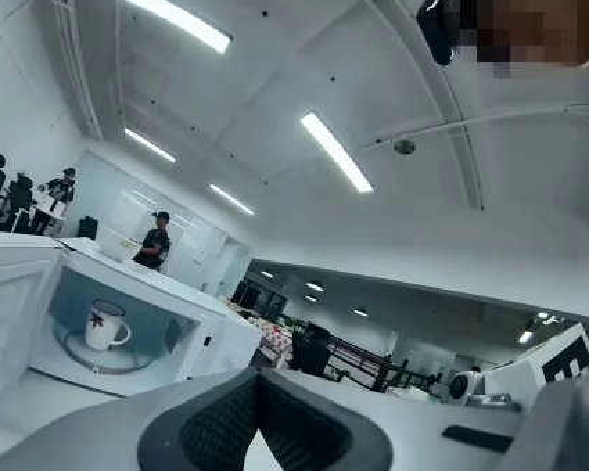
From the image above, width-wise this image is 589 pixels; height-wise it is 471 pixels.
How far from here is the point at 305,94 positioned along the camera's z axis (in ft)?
8.841

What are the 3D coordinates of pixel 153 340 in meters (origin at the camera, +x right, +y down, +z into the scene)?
(-0.392, 0.287, 0.454)

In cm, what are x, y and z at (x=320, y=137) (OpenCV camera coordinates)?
(28.7, -101.4, 214.6)

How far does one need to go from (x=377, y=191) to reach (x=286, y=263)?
2453 mm

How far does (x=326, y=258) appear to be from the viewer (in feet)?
13.403

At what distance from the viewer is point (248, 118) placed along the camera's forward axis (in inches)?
135.21

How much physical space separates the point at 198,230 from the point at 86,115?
378.3cm

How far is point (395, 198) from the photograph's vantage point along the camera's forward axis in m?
3.613

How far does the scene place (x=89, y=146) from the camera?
3.566 meters

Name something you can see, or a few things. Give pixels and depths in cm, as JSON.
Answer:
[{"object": "cup", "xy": [106, 324], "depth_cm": 29.3}, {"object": "turntable", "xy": [101, 358], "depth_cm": 26.6}]

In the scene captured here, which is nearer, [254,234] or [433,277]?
[433,277]

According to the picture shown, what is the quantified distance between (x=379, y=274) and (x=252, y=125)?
329.2cm

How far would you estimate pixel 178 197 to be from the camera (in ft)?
16.226

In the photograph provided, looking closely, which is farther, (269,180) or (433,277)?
(269,180)

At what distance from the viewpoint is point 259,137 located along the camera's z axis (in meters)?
3.791

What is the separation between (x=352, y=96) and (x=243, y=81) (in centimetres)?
157.2

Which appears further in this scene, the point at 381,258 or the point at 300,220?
the point at 300,220

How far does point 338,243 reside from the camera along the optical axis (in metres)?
4.057
